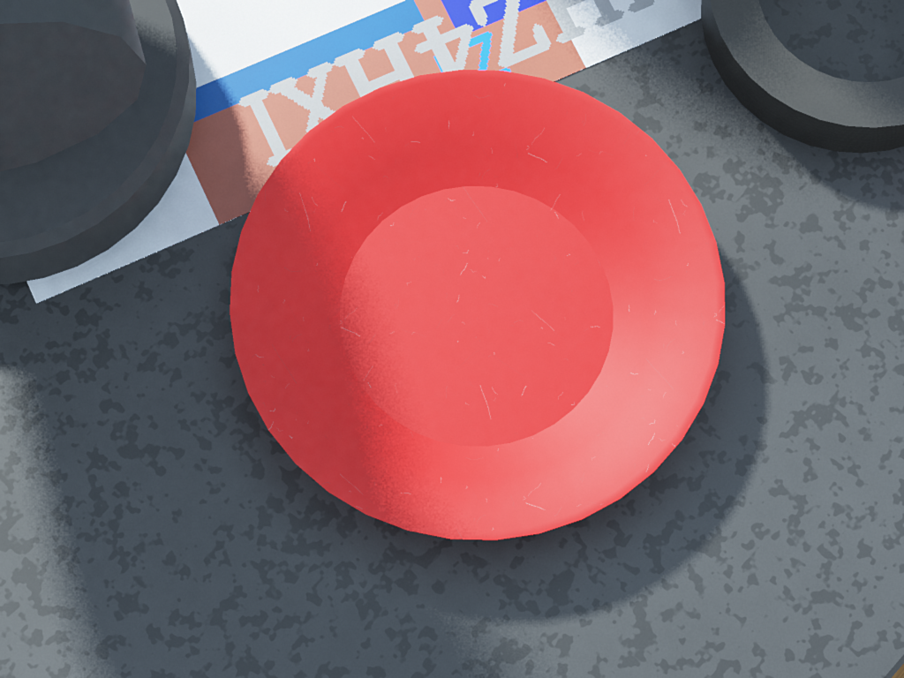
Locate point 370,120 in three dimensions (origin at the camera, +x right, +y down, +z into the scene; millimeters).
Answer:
(-29, -77, 839)

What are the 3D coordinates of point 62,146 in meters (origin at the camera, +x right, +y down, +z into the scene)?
(-0.125, -0.062, 0.765)

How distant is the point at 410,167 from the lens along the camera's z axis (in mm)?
845

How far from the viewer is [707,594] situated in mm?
809

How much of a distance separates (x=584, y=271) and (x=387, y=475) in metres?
0.104

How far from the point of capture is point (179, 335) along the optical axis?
2.738 feet

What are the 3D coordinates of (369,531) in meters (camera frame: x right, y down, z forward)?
(-0.028, 0.066, 0.814)

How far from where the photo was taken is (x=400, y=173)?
844 millimetres

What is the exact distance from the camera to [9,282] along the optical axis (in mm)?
834

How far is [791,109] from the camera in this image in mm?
838

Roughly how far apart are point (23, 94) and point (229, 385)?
151 mm

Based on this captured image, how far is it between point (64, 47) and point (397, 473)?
0.195 meters

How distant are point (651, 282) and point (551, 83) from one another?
7.9 centimetres

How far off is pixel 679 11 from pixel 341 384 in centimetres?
18.9

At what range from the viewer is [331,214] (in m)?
0.837

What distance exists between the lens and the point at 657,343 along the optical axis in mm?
823

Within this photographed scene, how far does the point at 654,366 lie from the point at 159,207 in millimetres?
185

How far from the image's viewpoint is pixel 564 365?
2.719 feet
